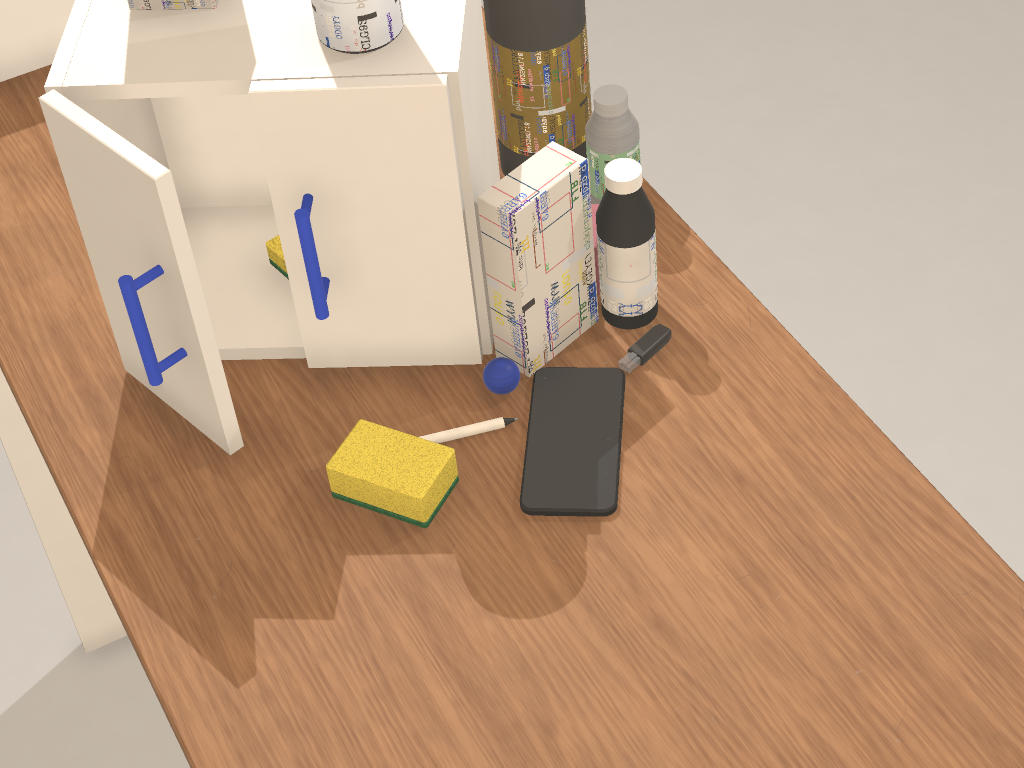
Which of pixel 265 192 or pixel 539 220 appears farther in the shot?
pixel 265 192

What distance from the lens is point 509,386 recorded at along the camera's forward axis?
1545 millimetres

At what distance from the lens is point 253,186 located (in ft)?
5.648

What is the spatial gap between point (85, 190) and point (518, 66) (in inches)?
16.03

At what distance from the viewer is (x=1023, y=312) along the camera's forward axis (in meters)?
2.830

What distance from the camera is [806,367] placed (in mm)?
1557

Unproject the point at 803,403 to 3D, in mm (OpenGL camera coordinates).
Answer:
(235, -16, -1529)

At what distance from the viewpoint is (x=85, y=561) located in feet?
7.920

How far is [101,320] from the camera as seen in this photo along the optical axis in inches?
65.56

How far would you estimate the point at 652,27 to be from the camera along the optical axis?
3410 millimetres

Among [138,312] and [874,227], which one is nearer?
[138,312]

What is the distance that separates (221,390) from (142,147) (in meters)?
0.265

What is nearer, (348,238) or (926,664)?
(926,664)

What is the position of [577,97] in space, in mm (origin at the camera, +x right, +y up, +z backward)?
(58, 254, -1683)

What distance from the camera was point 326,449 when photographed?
1535 millimetres

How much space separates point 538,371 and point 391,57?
0.991 feet

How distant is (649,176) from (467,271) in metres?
1.649

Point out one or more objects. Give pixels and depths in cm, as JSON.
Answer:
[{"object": "sponge", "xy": [393, 473], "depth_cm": 146.0}, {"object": "plug", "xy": [645, 347], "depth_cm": 157.1}]
